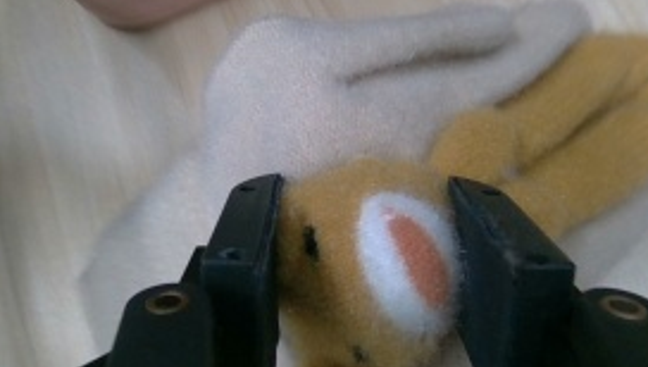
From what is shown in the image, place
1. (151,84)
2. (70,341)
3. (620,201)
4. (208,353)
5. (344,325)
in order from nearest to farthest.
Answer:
(208,353) → (344,325) → (620,201) → (70,341) → (151,84)

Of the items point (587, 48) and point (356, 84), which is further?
point (587, 48)

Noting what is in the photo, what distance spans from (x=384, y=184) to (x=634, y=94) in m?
0.107

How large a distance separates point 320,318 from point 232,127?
0.044 metres

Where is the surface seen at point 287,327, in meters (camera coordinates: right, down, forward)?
(-0.006, 0.024, 0.088)

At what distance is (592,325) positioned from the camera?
0.207 feet

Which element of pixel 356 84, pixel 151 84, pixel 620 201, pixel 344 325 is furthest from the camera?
pixel 151 84

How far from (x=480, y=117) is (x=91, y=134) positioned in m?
0.145

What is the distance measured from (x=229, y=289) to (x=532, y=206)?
7.0 centimetres

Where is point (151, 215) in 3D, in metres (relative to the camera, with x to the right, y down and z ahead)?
(-0.054, 0.010, 0.162)

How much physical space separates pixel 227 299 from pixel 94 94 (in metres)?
0.153

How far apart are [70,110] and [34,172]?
1.04 inches

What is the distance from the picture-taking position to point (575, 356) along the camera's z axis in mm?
65

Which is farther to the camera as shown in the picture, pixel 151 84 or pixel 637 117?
pixel 151 84

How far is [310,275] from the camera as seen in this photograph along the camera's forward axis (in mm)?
82

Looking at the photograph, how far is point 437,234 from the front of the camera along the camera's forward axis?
0.082 m

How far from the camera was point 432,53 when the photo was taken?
114mm

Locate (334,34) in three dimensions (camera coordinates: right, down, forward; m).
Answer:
(0.002, -0.030, 0.106)

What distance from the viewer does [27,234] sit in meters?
0.182

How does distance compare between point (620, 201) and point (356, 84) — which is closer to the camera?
point (356, 84)

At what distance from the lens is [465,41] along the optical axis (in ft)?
0.392

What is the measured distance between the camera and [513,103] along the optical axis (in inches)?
4.75

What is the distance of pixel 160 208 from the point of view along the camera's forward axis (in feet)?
0.525
